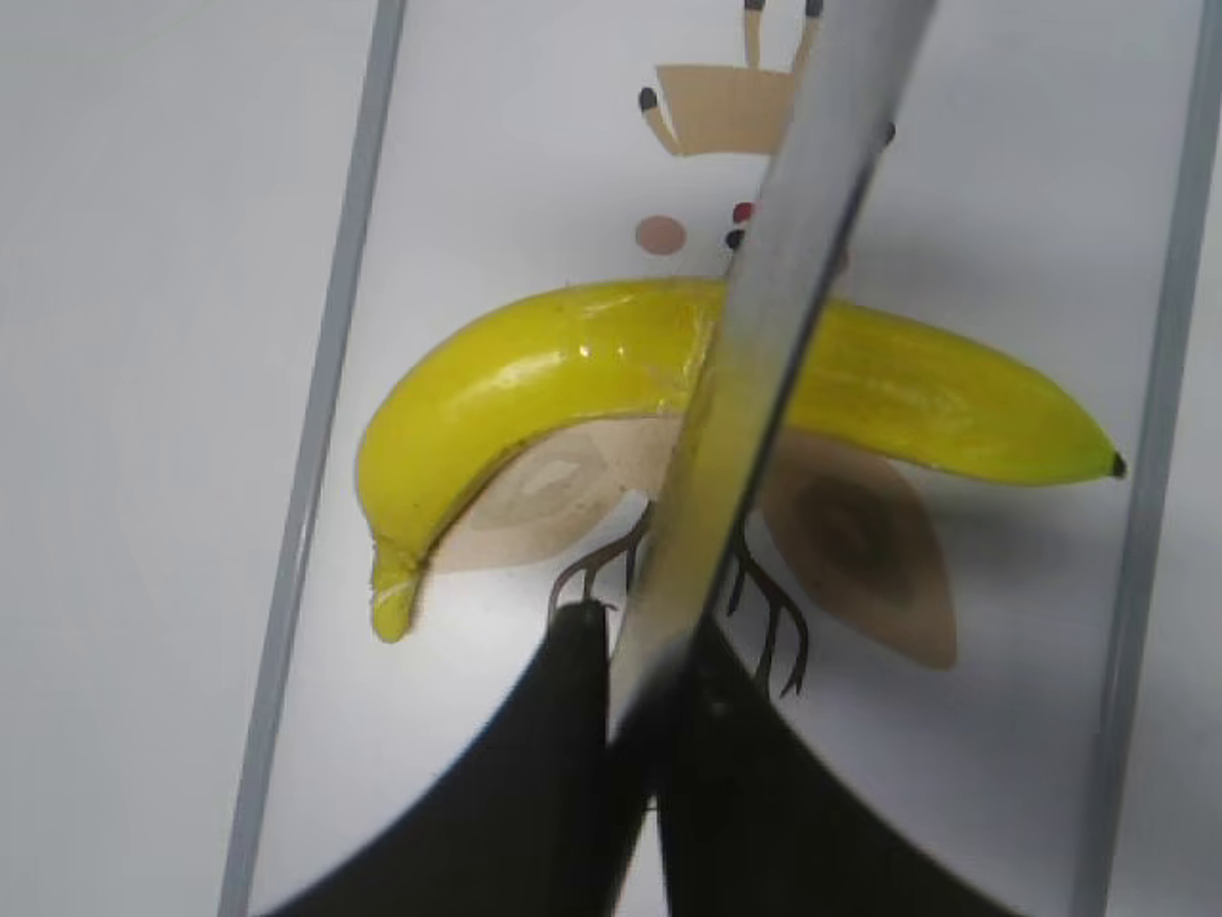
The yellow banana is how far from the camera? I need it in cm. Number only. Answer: 21.4
